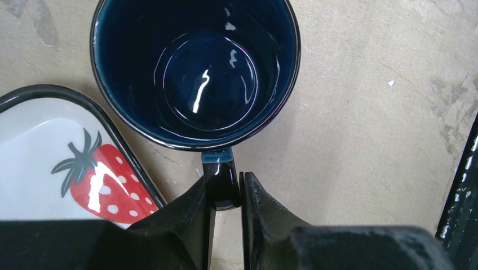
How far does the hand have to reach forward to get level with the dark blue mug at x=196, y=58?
Around 2.2 inches.
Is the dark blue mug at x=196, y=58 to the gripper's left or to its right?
Left.
